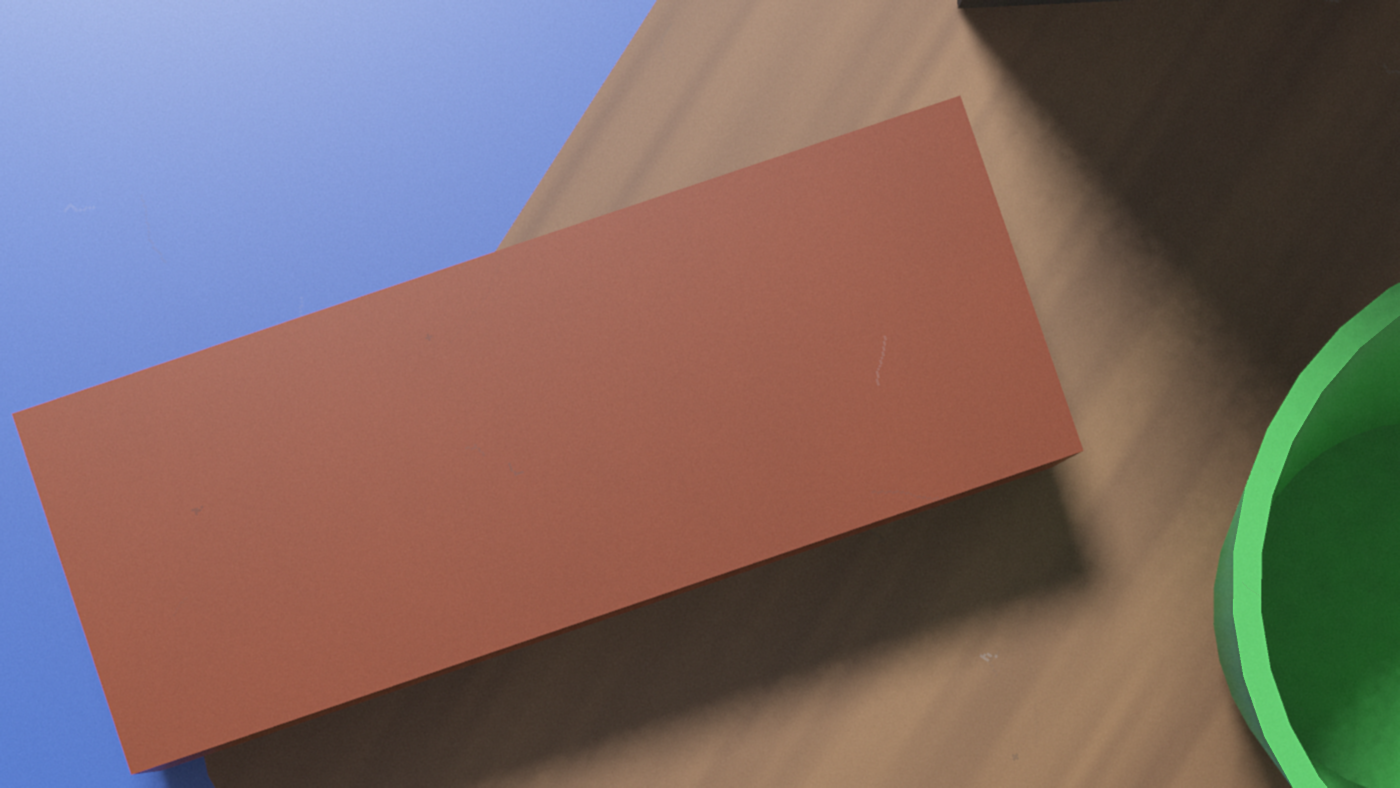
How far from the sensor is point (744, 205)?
0.523 meters

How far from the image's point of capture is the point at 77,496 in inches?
20.42

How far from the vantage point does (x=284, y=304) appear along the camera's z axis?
0.557m

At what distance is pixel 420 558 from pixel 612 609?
2.4 cm

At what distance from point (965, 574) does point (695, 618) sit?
0.116 feet

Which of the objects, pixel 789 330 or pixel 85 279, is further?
pixel 85 279

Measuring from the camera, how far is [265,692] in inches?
20.37

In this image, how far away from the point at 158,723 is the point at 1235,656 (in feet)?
0.428

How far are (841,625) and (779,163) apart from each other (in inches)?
2.62

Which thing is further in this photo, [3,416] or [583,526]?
[3,416]

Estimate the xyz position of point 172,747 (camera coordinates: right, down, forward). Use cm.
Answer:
(-6.3, 4.2, 51.7)

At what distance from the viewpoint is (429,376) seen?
521 millimetres

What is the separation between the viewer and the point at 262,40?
0.560 meters

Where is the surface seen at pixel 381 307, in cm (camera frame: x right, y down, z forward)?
(-3.8, -1.0, 52.1)

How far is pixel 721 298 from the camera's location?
522 millimetres

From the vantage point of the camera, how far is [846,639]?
0.556 metres

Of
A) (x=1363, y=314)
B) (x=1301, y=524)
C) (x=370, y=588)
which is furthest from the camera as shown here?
(x=1301, y=524)

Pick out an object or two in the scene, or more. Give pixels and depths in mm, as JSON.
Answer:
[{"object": "block", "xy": [546, 436], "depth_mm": 521}]
